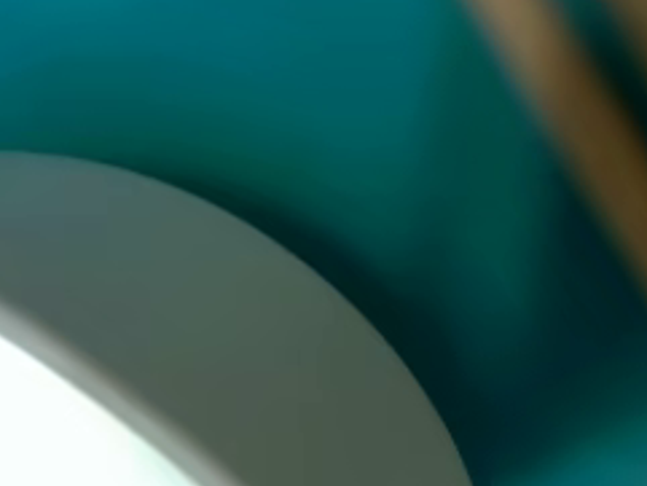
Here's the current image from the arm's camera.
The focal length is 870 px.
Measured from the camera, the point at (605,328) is 0.10 meters away.
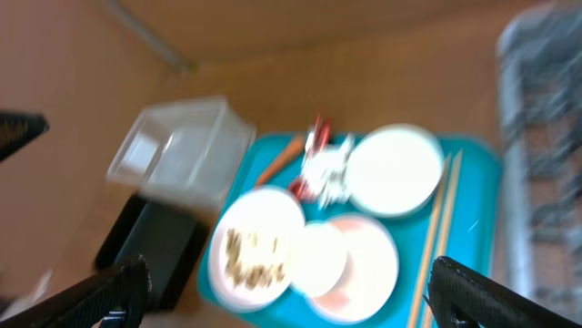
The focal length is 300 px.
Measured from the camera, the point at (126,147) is 0.70 meters away.
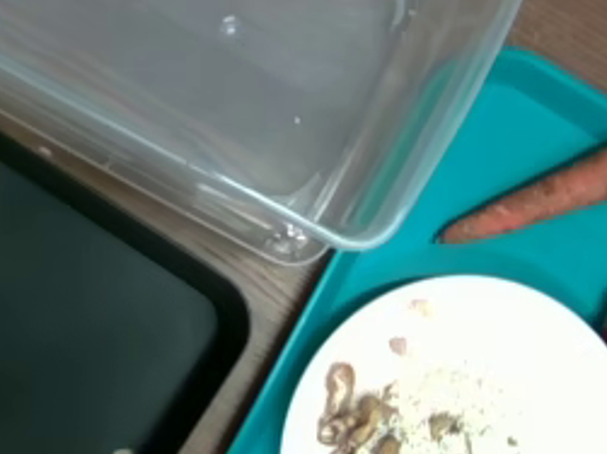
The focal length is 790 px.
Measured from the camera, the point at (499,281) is 0.41 meters away.
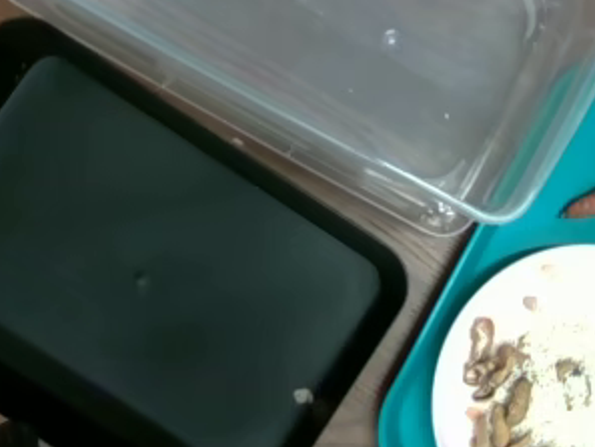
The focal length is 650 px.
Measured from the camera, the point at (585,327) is 0.38 meters away.
